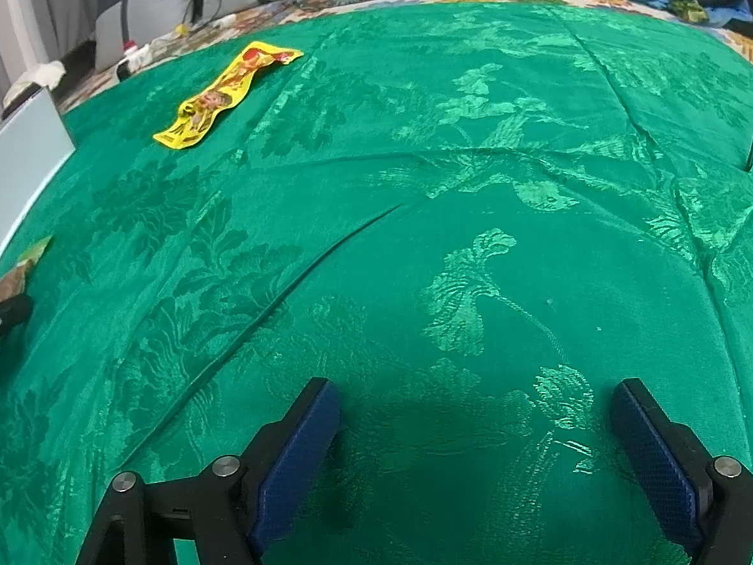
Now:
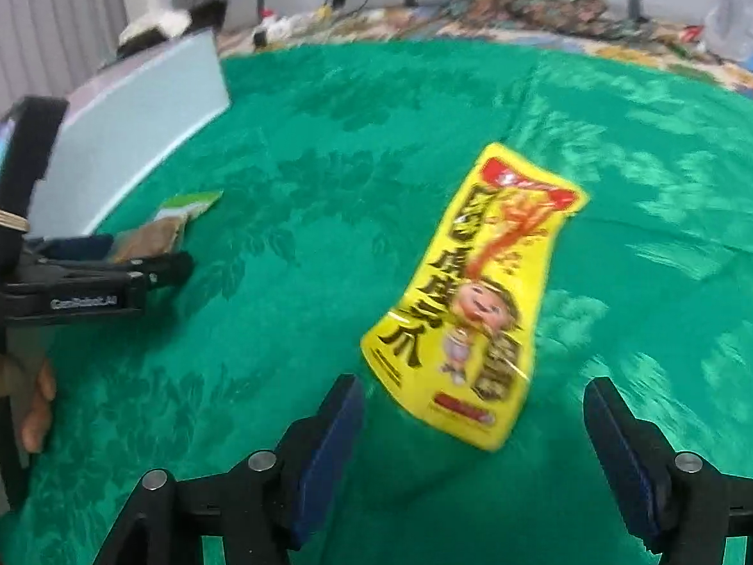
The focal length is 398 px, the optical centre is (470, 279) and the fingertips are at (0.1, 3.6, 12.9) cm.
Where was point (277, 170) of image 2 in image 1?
[91, 201]
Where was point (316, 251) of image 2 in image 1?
[103, 266]
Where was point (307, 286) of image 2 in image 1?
[96, 299]
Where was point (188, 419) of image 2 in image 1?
[28, 429]
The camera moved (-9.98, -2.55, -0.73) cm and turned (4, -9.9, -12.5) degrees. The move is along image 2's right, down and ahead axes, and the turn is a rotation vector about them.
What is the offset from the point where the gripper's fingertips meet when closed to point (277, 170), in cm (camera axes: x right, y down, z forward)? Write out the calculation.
In image 1: (91, 201)
Lens distortion: too large to triangulate
Estimated depth: about 26.1 cm
Right of the camera: about -14.3 cm
Down from the camera: about -8.0 cm
From the fingertips = (right, down, depth) - fingertips = (-14.3, -8.0, 26.1) - (0.1, 3.6, 12.9) = (-14.4, -11.6, 13.2) cm
Would closing now pinch that exact spot? no
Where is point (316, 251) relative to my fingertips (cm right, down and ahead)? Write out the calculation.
In image 1: (103, 266)
Lens distortion: too large to triangulate
Estimated depth: about 20.3 cm
Right of the camera: about -8.3 cm
Down from the camera: about -1.5 cm
From the fingertips = (right, down, depth) - fingertips = (-8.3, -1.5, 20.3) - (0.1, 3.6, 12.9) = (-8.4, -5.1, 7.4) cm
Would closing now pinch that exact spot? no
